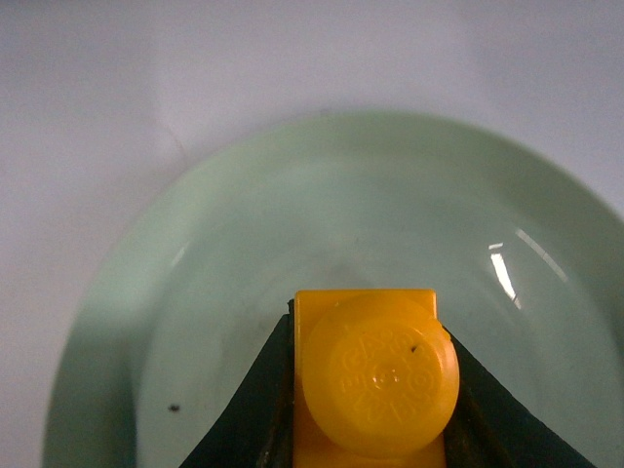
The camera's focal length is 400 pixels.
Distance between the yellow block near 375,385 and pixel 138,60 please
Answer:
They're about 16.0cm apart.
How much more distant from the viewpoint is pixel 351,145 than the yellow block near 375,385?
Answer:
7.1cm farther.
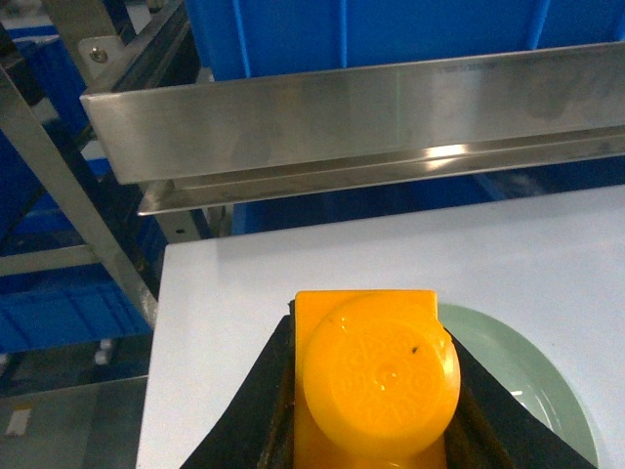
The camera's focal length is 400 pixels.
Distance between pixel 244,296 and the yellow block near 377,376 please
Answer:
They're about 30.4cm apart.
How much more distant from the viewpoint is pixel 208,161 than pixel 320,400?
Answer:
22.8cm farther.
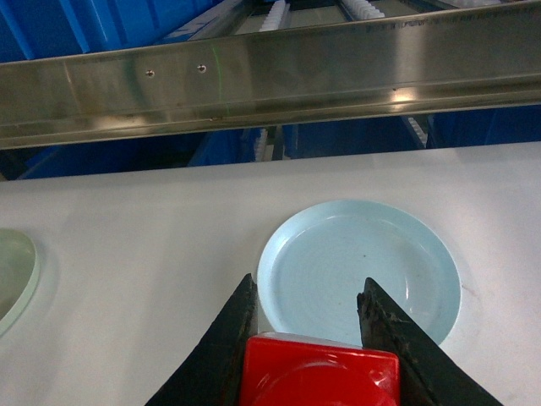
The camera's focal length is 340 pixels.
Distance between pixel 412,183 and the blue plate near 360,271 please
Answer:
They're about 14.7cm apart.
How much more distant from the viewpoint is pixel 412,183 than pixel 59,384?
Answer:
11.5cm farther.
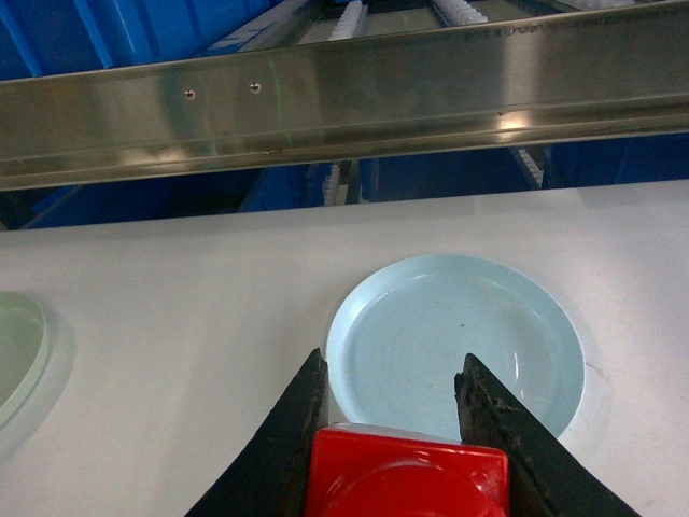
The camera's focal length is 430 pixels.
Distance between pixel 60,138 and the red block near 406,473 please
Answer:
They're about 44.9cm apart.
How much more distant from the viewpoint is pixel 116,32 than the red block near 406,473?
Answer:
26.8cm farther.
